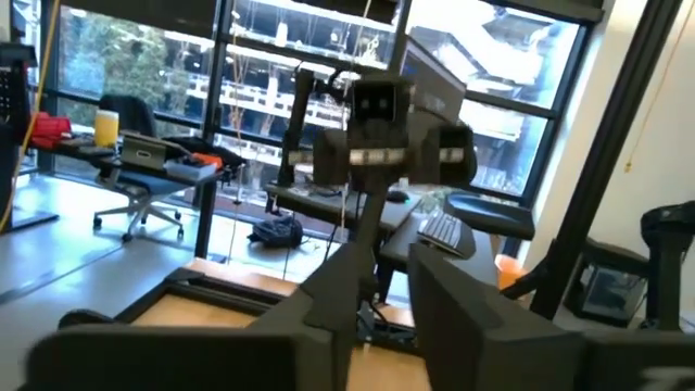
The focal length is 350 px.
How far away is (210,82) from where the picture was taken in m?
3.328

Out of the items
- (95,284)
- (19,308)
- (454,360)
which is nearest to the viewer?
(454,360)

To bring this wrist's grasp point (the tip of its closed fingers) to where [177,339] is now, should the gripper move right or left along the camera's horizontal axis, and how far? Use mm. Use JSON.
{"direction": "left", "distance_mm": 28}

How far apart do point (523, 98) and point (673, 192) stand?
4.595ft

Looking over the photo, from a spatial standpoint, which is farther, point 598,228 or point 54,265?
point 598,228

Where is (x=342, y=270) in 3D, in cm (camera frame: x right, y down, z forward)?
(-0.2, 1.7, 8.3)

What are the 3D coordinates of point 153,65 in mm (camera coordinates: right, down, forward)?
(-1888, -1276, 3334)

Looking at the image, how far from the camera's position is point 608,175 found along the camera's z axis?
600mm

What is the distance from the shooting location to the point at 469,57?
125.72 inches

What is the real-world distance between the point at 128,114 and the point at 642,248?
14.284 feet

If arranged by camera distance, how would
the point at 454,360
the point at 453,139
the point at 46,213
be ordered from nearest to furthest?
the point at 454,360 < the point at 453,139 < the point at 46,213

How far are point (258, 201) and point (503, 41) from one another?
107.70 inches

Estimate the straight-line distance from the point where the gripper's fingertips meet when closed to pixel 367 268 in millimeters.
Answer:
589

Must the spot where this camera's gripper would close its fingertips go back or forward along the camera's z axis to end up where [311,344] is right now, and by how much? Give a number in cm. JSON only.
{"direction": "back", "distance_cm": 6.4}

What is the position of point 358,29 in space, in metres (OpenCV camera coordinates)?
(0.074, -1.529, 3.164)

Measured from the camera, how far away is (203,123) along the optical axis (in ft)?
11.135

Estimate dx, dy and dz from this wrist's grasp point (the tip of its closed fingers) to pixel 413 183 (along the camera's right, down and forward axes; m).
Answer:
(0.055, -0.036, 0.255)

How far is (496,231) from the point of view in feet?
9.224

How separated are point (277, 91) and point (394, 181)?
3.211 metres

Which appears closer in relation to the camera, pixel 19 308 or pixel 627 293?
pixel 19 308

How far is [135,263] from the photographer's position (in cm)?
234.6

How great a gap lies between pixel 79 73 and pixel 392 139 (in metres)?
4.191

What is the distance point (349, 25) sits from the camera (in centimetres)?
317.9

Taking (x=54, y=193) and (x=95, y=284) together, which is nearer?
(x=95, y=284)

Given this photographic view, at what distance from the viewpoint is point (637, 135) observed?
2.722m

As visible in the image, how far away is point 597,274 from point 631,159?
98.6 cm

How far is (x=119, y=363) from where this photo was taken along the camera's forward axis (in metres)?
0.035
